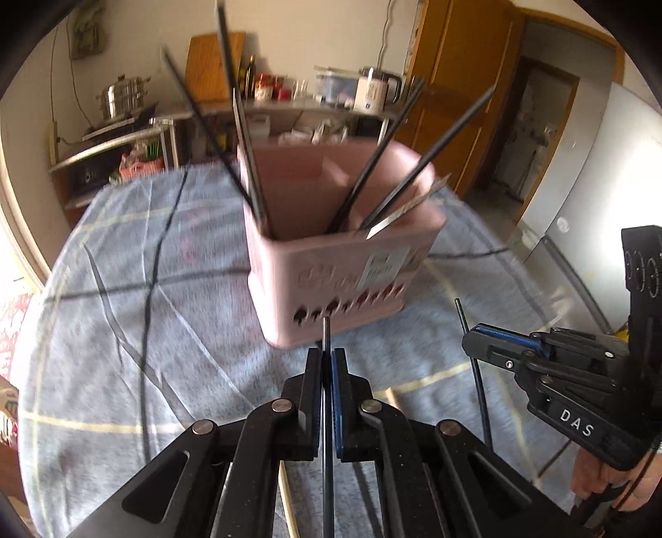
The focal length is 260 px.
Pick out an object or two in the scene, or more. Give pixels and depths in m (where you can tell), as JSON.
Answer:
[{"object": "pale wooden chopstick", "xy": [393, 398]}, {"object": "pink chopstick basket", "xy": [331, 265], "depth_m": 0.162}, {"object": "black chopstick", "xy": [326, 331]}]

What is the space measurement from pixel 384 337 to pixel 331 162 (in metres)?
0.17

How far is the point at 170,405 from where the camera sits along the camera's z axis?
15.9 centimetres

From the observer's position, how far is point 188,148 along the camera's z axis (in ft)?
3.52

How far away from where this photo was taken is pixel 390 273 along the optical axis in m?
0.20

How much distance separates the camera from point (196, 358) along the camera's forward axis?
0.621 ft

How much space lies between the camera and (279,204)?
159 millimetres

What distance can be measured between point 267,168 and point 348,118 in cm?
145.2

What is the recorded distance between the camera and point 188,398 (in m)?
0.17

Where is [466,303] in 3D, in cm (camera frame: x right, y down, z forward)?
(16.9, 1.6, 27.7)

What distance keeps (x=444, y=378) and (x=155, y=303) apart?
0.29 m

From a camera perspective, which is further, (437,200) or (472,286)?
(437,200)

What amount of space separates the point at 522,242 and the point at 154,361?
9.329 feet

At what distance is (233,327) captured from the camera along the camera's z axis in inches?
8.49

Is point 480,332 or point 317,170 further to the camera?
point 317,170

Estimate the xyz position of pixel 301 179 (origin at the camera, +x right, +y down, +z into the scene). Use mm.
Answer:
(-23, -93, 199)

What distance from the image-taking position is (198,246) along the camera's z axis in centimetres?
27.2

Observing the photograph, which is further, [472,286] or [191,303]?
[472,286]
